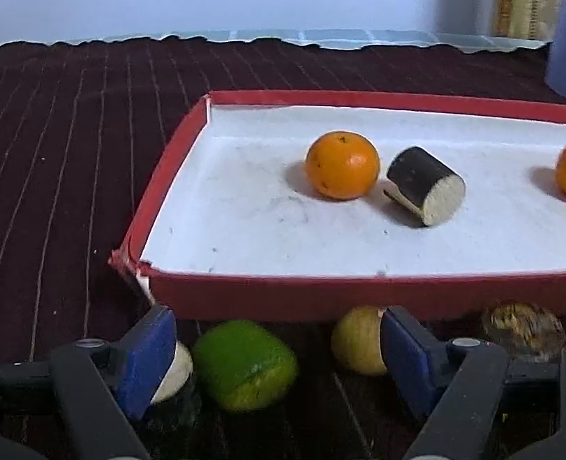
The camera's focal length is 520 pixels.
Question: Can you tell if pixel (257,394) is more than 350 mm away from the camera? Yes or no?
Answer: no

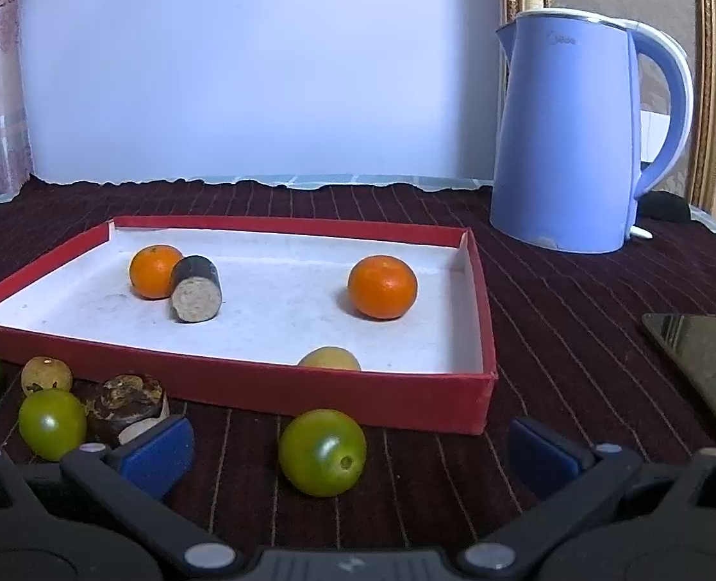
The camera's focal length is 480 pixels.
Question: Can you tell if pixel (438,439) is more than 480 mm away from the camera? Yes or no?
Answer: no

